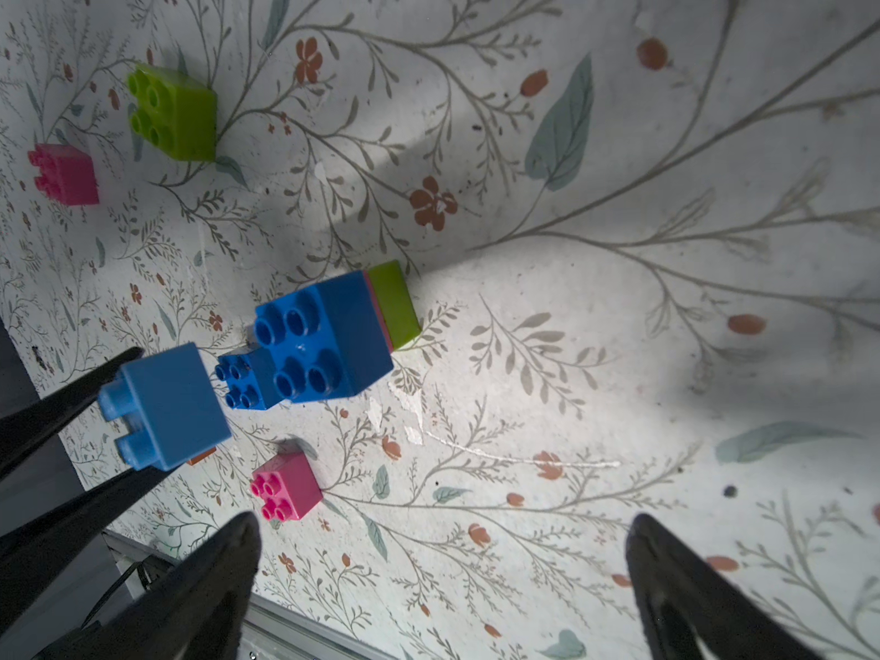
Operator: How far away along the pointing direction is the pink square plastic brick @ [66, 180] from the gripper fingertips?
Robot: 202 mm from the fingertips.
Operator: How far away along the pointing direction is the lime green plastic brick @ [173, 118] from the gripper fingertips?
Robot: 129 mm from the fingertips.
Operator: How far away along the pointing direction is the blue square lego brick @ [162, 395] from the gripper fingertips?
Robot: 26 mm from the fingertips.
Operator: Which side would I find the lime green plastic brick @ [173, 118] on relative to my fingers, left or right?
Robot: Pretty sure it's left.
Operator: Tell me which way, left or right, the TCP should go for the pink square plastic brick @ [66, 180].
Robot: The answer is left.
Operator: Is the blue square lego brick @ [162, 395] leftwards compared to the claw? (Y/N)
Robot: Y.
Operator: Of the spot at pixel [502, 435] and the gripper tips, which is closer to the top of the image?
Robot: The spot at pixel [502, 435] is nearer the top of the image than the gripper tips.
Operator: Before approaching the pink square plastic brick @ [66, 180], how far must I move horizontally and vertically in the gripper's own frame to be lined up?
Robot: Move the gripper 263 mm left and 54 mm up.
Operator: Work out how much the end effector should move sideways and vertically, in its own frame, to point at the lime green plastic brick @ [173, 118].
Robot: Aligning the claw with the lime green plastic brick @ [173, 118] in the gripper's frame takes 129 mm left and 89 mm up.
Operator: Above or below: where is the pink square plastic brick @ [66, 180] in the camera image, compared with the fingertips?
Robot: In the camera image, the pink square plastic brick @ [66, 180] is above the fingertips.
